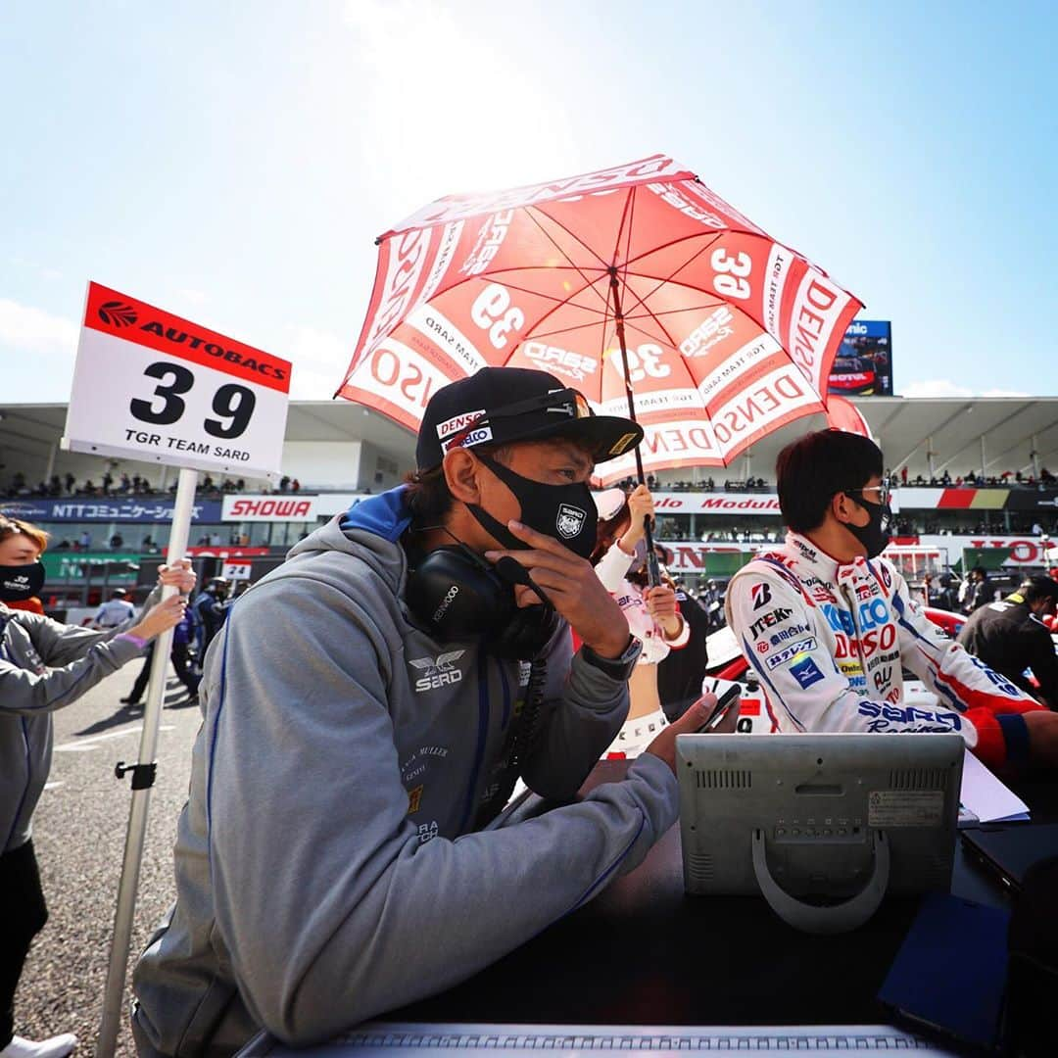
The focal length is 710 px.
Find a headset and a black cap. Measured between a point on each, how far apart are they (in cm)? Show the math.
Headset: at (479, 602), depth ≈ 70.1 cm
Black cap: at (516, 415), depth ≈ 78.1 cm
Difference in the image plane ≈ 19.9 cm
Depth difference = 78.1 - 70.1 = 8.0 cm
Distance = sqrt(difference in the image plane^2 + depth difference^2) = sqrt(19.9^2 + 8.0^2) = 21.4 cm
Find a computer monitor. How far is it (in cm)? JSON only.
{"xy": [818, 820], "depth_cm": 62.5}
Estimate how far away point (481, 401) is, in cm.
79.0
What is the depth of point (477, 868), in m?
0.530
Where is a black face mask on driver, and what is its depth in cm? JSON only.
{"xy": [544, 511], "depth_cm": 80.1}
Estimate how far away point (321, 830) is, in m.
0.503
